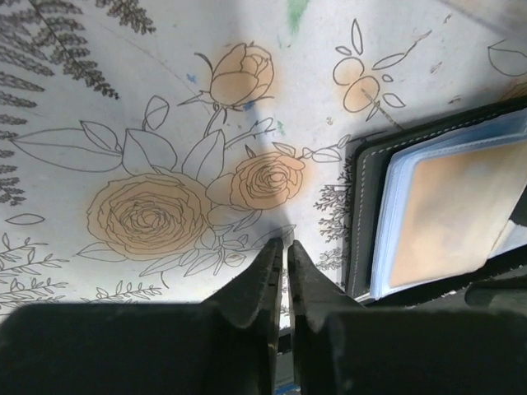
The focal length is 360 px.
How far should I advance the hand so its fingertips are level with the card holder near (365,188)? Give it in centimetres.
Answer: 0.8 centimetres
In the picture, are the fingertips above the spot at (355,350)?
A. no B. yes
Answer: B
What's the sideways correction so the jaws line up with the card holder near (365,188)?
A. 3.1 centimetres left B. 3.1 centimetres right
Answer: B
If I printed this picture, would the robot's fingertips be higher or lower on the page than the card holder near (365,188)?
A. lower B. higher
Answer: A
